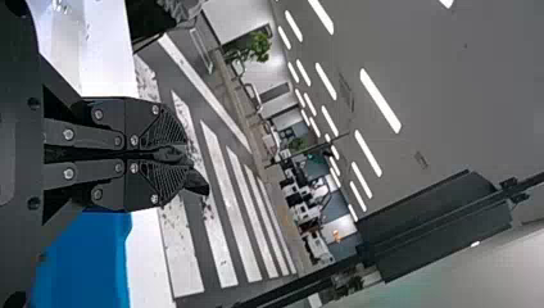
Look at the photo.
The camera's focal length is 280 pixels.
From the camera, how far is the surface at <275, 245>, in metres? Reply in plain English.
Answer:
Estimated at 5.08 metres.
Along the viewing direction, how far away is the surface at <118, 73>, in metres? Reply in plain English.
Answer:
It's roughly 0.59 metres from the lens.
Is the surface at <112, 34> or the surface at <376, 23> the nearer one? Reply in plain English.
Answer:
That's the surface at <112, 34>.
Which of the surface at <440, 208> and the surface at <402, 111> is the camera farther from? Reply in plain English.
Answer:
The more distant is the surface at <402, 111>.
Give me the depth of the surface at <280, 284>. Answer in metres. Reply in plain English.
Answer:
Close to 4.33 metres.
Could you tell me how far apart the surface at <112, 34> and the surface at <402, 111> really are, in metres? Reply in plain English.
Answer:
~4.09 metres
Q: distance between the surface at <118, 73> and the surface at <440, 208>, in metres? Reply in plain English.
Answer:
Around 1.52 metres.
